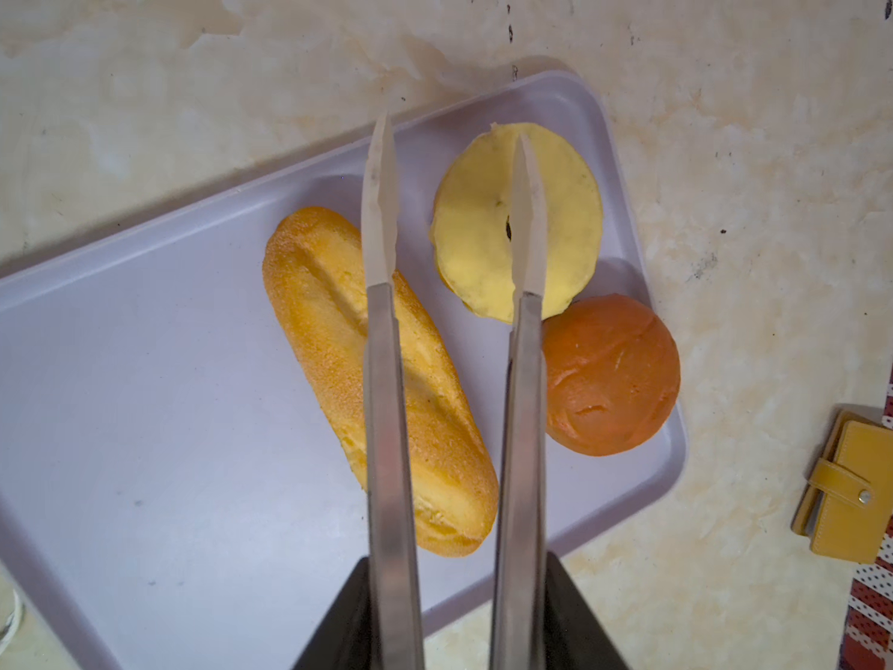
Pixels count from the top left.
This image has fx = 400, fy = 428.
Answer false or true: in the wrist camera view, the gripper is to the right of the brown round bun.
Answer:
False.
Dragging the brown round bun to the right in the image: away from the centre or toward the centre?
Answer:
Away from the centre.
To turn away from the lilac tray at (98, 394), should the wrist camera pan right or left?
Answer:
Right.
